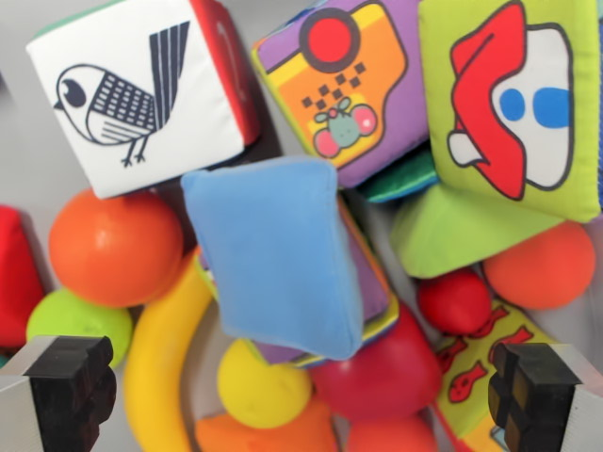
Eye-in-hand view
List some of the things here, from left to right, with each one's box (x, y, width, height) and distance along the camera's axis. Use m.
- green toy lime: [26, 289, 107, 79]; 0.283 m
- white bird fabric cube: [27, 0, 231, 198]; 0.219 m
- orange toy fruit: [49, 190, 134, 117]; 0.255 m
- yellow toy banana: [124, 252, 88, 200]; 0.302 m
- yellow toy lemon: [218, 340, 94, 88]; 0.292 m
- red toy apple: [310, 303, 132, 119]; 0.274 m
- small red ball: [417, 268, 74, 67]; 0.292 m
- fish print fabric cube: [433, 299, 121, 153]; 0.298 m
- orange toy fruit: [483, 222, 112, 87]; 0.269 m

